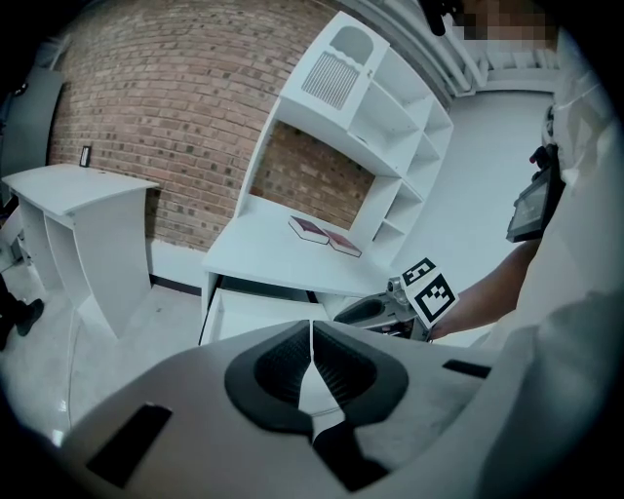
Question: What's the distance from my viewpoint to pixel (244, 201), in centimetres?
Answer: approximately 66.3 cm

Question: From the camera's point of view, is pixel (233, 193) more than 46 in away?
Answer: no

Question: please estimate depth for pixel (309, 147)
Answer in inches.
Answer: approximately 30.9 in

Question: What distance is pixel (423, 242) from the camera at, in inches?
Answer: approximately 36.9 in

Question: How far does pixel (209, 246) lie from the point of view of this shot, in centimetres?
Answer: approximately 86.8 cm

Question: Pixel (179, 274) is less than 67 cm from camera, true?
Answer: no

